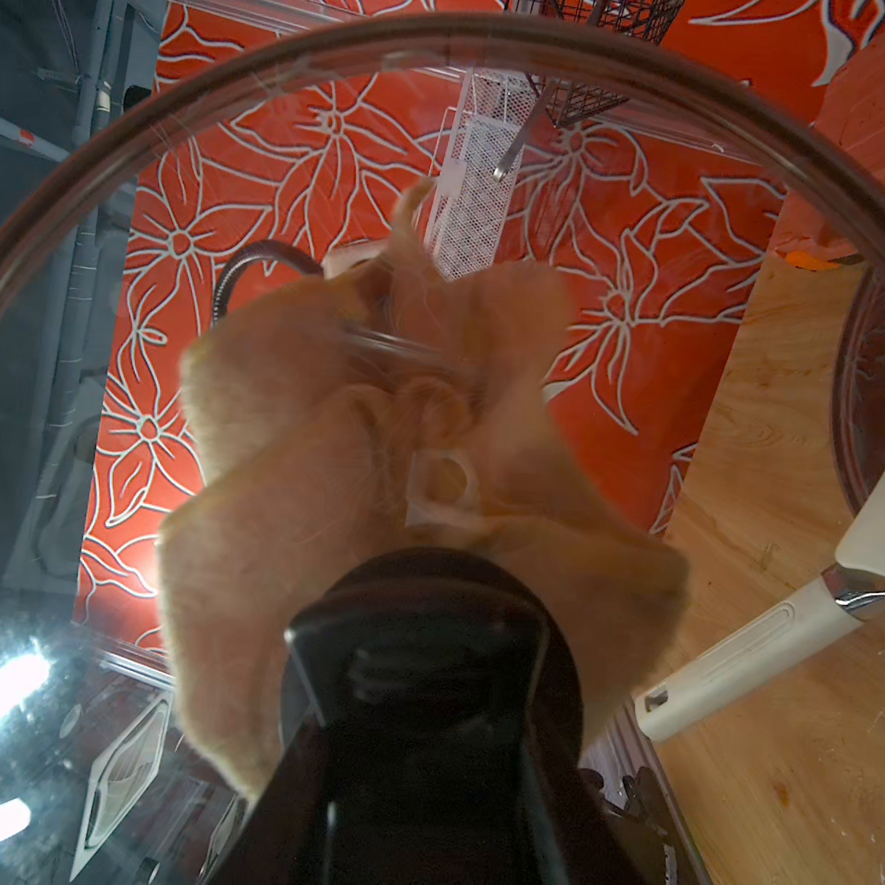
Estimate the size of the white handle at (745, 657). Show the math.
Actual size ≈ 16.3 cm
Endpoints: (638, 722), (836, 603)
Apparent size = √((836 − 638)² + (722 − 603)²) = 231 px
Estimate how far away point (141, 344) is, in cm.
83.6
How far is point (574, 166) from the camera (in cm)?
72.1
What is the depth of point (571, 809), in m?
0.066
